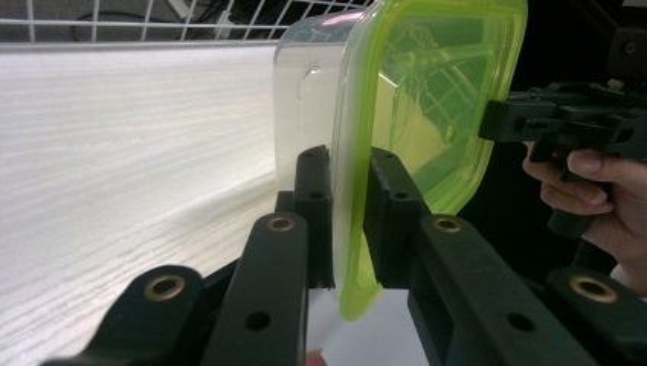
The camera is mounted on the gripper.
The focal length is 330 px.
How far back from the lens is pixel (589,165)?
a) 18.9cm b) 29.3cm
a

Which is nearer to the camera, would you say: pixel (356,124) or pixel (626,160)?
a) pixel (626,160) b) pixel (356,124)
b

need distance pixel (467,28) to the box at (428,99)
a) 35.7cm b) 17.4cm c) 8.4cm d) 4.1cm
d

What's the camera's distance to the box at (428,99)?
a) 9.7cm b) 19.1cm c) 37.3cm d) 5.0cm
b

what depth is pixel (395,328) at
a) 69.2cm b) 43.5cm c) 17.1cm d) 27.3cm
b

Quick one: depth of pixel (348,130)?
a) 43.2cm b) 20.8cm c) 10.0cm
c

